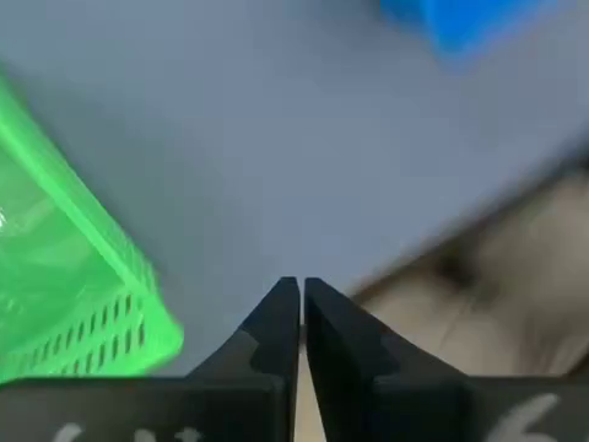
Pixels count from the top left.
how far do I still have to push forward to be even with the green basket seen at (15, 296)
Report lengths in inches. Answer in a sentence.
In the pointing direction, the distance still to close between the jaws and the green basket seen at (15, 296) is 3.3in.
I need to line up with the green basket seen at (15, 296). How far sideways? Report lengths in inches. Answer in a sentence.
To line the gripper up with the green basket seen at (15, 296), it needs to move 5.6in left.
